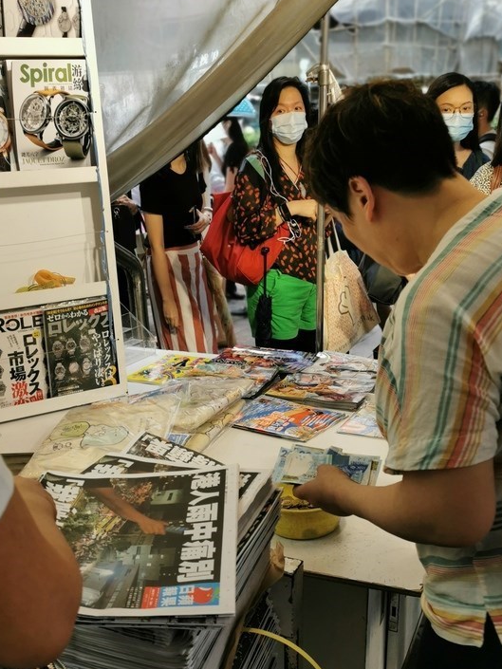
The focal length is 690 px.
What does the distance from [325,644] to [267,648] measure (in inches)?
16.7

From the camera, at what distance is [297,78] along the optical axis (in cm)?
281

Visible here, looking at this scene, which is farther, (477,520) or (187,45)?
(187,45)

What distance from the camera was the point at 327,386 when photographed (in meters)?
2.01

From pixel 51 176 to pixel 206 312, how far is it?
1.47 metres

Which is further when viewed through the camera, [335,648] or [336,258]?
[336,258]

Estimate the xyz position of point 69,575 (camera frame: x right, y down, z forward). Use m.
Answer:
(-0.16, 0.21, 0.59)

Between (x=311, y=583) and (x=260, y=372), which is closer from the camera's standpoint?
(x=311, y=583)

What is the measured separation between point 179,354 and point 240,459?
820 mm

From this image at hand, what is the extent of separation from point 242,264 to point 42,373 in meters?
1.07

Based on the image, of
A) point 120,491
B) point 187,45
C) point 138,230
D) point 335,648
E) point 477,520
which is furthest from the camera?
point 138,230

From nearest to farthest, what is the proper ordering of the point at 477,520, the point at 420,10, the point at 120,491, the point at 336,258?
the point at 477,520
the point at 120,491
the point at 336,258
the point at 420,10

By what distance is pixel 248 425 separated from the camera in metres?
1.75

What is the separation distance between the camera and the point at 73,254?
1805mm

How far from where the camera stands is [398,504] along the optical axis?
91 centimetres

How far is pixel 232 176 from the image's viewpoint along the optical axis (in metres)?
5.90

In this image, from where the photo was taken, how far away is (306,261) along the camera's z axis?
8.55ft

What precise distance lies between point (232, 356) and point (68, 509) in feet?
4.27

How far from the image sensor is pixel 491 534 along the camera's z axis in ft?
3.10

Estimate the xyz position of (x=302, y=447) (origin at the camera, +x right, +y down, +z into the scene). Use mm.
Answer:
(117, 258, 1560)

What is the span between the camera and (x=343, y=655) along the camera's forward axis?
1511 millimetres

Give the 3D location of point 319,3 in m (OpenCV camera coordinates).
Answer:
(0.17, -0.84, 1.86)

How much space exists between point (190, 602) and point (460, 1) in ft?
56.9
